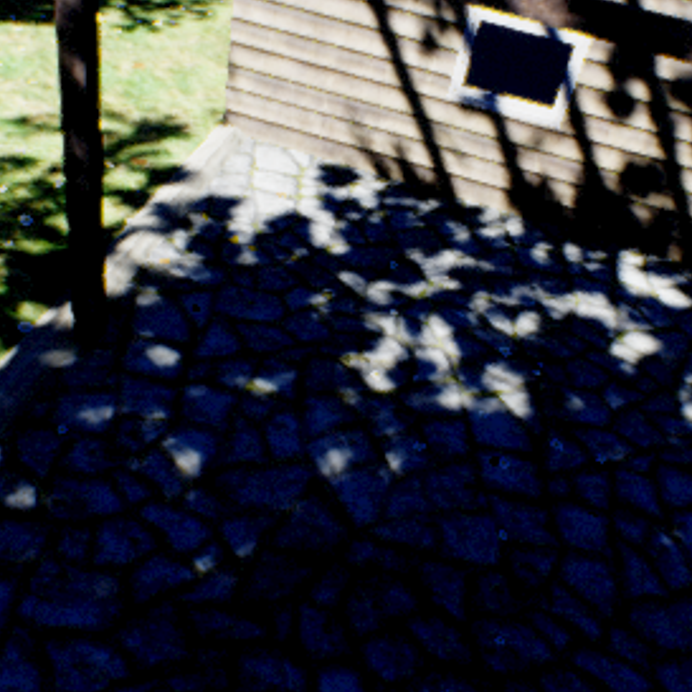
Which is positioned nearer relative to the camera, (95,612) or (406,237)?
(95,612)

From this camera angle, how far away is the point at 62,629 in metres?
4.22

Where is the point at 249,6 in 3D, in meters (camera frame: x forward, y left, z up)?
(7.02, 0.86, 3.08)

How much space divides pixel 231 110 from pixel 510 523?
481 cm

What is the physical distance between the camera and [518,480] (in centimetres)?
535

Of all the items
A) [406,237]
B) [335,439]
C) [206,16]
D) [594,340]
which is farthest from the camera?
[206,16]

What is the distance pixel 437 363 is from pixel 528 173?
242 cm

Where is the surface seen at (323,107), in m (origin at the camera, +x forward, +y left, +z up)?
(7.49, 0.21, 2.28)

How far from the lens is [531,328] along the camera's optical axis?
648 centimetres

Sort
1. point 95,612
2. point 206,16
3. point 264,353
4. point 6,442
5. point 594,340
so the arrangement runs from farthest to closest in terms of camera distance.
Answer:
point 206,16 > point 594,340 > point 264,353 > point 6,442 > point 95,612

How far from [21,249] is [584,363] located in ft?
14.4

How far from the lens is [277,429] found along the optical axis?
5.34 metres

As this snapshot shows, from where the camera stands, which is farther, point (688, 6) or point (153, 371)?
point (688, 6)

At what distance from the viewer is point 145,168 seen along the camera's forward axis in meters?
7.23

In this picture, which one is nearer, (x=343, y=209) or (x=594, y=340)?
(x=594, y=340)

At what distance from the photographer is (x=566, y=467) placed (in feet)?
18.0

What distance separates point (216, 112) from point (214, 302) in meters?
2.95

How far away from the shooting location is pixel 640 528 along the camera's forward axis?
5233 mm

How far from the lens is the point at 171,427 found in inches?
205

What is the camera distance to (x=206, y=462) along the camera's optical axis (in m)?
5.06

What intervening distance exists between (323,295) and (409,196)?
1792 mm

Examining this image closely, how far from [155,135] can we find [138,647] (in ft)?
16.4

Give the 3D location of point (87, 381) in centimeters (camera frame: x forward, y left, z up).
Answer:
(537, 167, -20)
